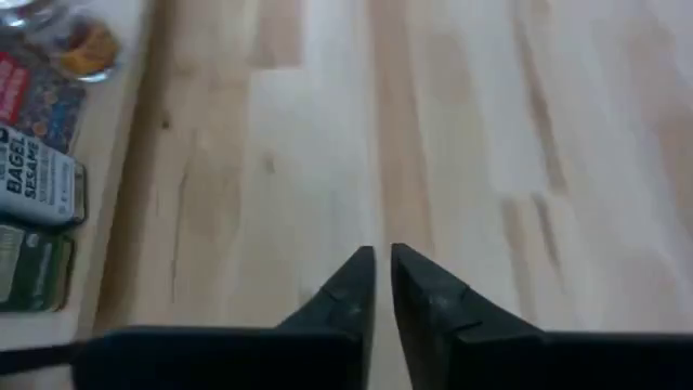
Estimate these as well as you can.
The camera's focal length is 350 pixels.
Please report the distance between the lens and pixel column 35, row 326. Report lengths in mm.
About 190mm

Length of the straight line joining pixel column 110, row 173 and pixel column 562, row 31 (mm)?
About 338mm

Quick one: depth of pixel column 225, row 280 (mm)?
About 235mm

How far back from the lens is pixel column 110, row 173 (mm)?
About 226mm

Which is nearest the camera out of pixel column 317, row 155 and pixel column 591, row 293?
Pixel column 591, row 293

distance camera pixel column 664, row 142
Report lengths in mm.
About 226mm

